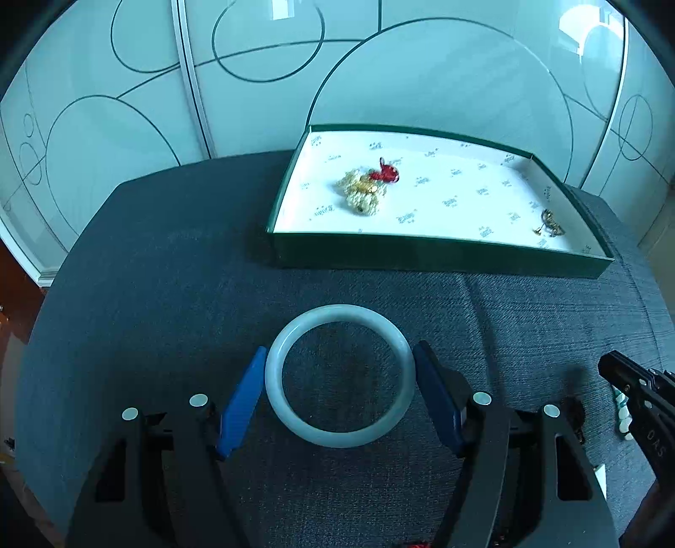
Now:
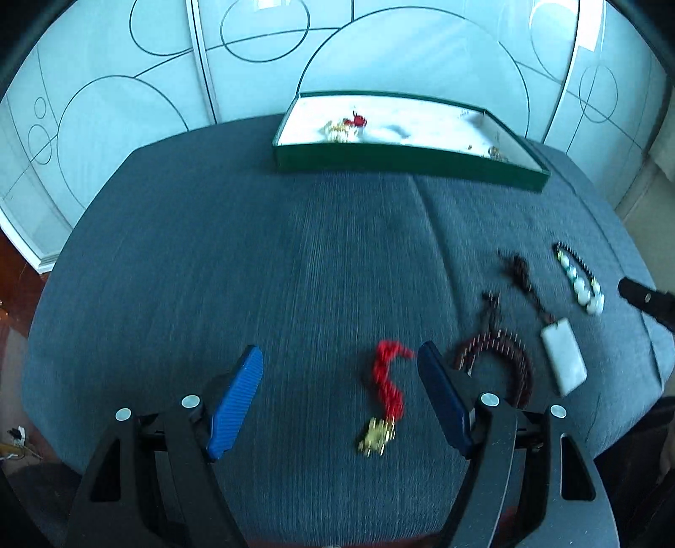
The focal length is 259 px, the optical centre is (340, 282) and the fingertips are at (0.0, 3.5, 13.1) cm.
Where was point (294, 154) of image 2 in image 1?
[298, 242]
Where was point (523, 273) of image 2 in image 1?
[578, 424]
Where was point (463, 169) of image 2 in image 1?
[526, 266]
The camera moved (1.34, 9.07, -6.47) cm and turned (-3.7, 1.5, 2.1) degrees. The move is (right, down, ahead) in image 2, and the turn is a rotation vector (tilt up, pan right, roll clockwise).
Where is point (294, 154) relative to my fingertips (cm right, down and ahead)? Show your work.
In image 1: (298, 242)
Lens distortion: too large to triangulate
Estimated depth ≈ 22.8 cm
Right of the camera ≈ -4.5 cm
Down from the camera ≈ -12.5 cm
From the fingertips = (right, down, depth) − fingertips = (-4.5, -12.5, 22.8) − (0.0, 3.5, 13.1) = (-4.5, -16.0, 9.7) cm
Would closing now pinch that exact spot? no
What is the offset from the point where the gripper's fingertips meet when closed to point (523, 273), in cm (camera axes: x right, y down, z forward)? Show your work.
In image 1: (578, 424)
Lens distortion: too large to triangulate
Estimated depth ≈ 17.0 cm
Right of the camera ≈ 14.7 cm
Down from the camera ≈ -0.7 cm
From the fingertips = (right, down, depth) − fingertips = (14.7, -0.7, 17.0) − (0.0, 3.5, 13.1) = (14.7, -4.2, 3.9) cm
Would closing now pinch that exact spot? no
